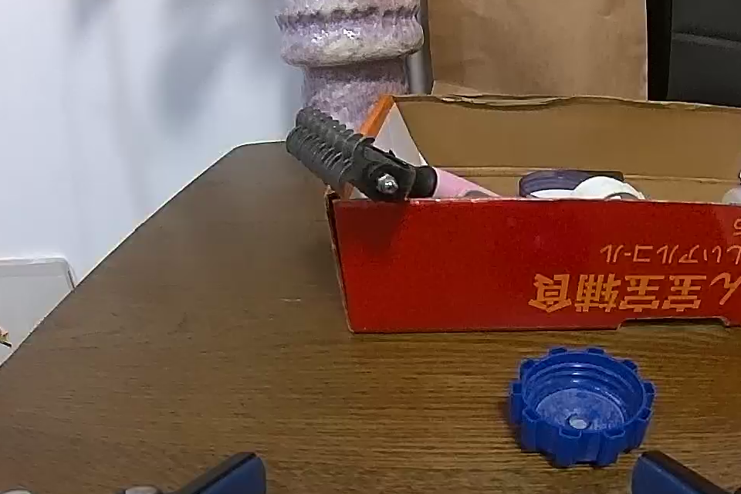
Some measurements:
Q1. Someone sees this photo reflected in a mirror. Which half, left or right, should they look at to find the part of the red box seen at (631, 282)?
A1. left

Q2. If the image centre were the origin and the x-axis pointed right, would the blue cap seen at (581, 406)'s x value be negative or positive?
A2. positive

